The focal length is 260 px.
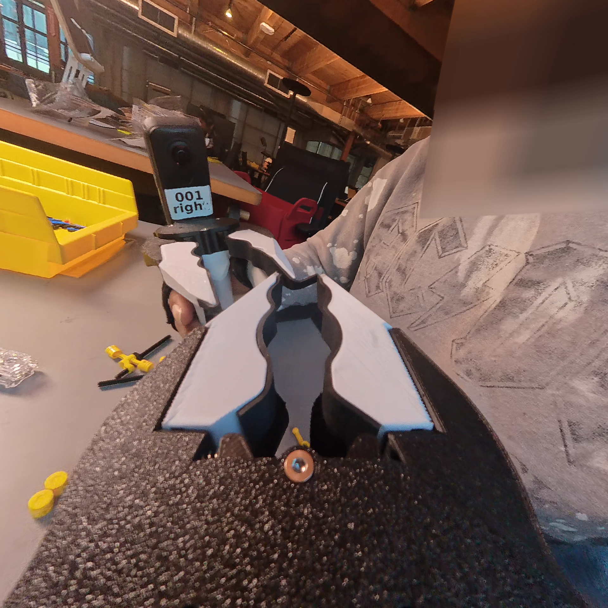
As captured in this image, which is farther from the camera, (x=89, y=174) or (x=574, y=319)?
(x=89, y=174)

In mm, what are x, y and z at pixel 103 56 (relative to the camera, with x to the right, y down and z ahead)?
(-3511, -4339, 4472)

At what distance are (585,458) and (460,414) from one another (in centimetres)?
17.8

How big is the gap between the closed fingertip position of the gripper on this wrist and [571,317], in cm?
18.6

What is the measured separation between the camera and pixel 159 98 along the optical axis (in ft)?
1.897

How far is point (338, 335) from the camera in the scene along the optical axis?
0.095m

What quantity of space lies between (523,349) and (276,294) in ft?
0.646

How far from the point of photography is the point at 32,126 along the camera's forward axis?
0.457 m

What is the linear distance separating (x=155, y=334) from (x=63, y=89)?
61.9 cm

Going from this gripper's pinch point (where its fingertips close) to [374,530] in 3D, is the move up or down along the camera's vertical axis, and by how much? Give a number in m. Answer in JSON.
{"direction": "down", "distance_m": 0.053}

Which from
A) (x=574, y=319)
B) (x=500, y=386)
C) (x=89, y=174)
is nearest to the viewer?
(x=574, y=319)

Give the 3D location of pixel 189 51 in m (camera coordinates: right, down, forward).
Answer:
(-2.132, -4.710, 4.764)

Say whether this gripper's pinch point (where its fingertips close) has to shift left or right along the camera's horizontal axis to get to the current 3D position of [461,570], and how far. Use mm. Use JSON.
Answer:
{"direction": "right", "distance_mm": 25}

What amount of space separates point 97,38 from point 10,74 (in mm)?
6083

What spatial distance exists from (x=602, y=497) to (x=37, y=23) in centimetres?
658.1

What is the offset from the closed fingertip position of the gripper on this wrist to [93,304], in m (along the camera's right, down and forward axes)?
(-0.249, 0.015, 0.149)

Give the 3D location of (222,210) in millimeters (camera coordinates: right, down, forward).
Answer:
(-232, -266, 723)

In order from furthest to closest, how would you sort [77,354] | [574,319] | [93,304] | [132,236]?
1. [132,236]
2. [93,304]
3. [77,354]
4. [574,319]

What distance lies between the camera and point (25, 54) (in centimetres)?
357.8

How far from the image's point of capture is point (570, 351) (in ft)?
0.569

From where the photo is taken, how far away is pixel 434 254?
10.43 inches

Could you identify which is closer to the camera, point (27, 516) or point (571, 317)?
point (27, 516)

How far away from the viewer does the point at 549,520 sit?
17.6 centimetres

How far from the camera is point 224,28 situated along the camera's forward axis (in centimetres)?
485.4

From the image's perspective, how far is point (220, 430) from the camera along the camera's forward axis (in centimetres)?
6.3

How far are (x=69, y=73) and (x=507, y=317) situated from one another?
1.230m

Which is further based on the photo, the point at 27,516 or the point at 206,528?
the point at 27,516
